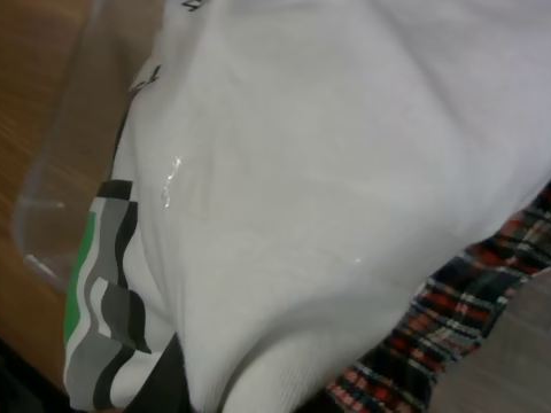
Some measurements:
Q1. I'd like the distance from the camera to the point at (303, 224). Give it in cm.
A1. Somewhere near 8.3 centimeters.

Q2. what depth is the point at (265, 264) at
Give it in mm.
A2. Approximately 81 millimeters.

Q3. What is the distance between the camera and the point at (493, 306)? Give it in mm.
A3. Approximately 199 millimeters.

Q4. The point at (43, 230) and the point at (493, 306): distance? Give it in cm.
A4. I get 25.3 centimeters.

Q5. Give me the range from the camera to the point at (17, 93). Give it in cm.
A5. Estimated at 37.9 centimeters.

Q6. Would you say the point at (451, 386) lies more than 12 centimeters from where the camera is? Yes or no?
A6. Yes

